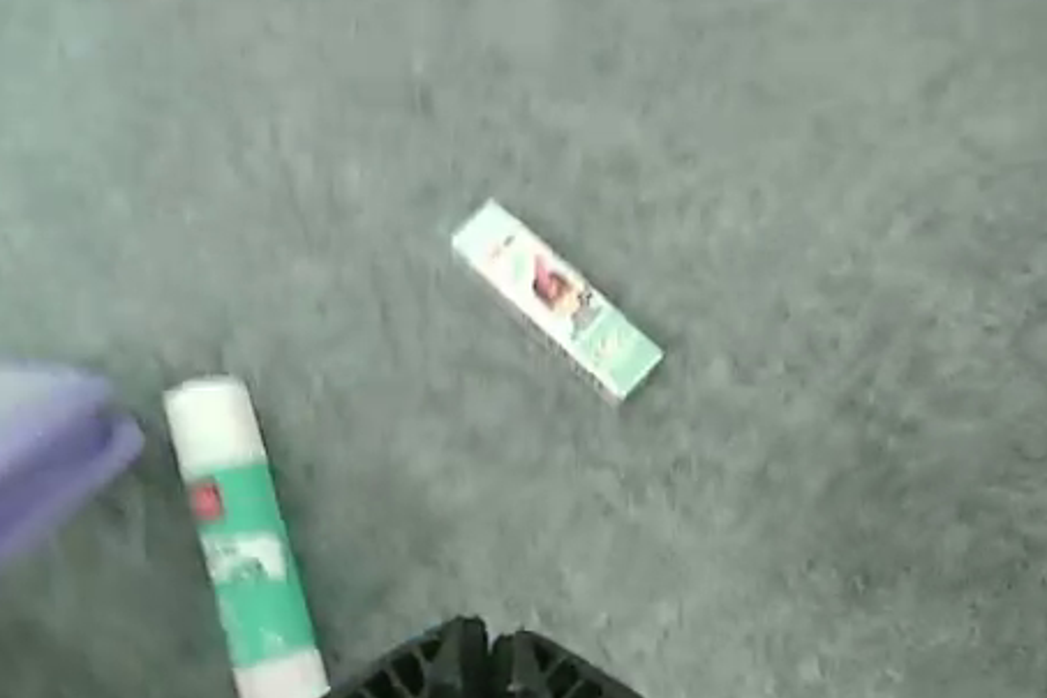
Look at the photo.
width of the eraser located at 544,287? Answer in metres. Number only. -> 0.019
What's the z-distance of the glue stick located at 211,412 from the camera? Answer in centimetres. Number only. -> 26.3
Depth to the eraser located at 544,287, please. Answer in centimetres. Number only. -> 28.1
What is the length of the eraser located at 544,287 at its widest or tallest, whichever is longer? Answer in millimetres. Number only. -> 65
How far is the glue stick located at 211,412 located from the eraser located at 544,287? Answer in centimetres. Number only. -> 9.2
